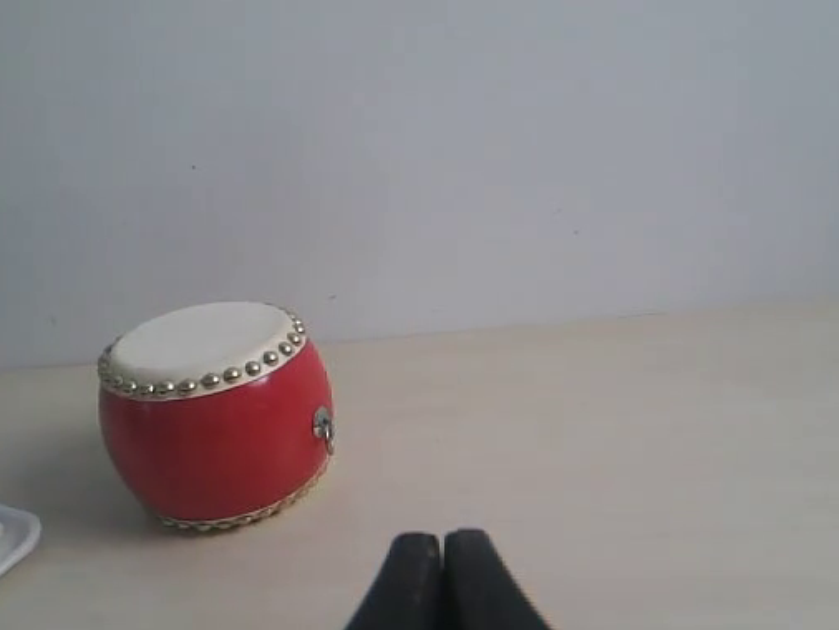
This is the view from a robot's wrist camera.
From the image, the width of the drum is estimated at 13 centimetres.
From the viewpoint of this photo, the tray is 50 centimetres away.
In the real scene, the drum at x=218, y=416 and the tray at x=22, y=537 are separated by 16 centimetres, point to point.
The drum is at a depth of 45 centimetres.
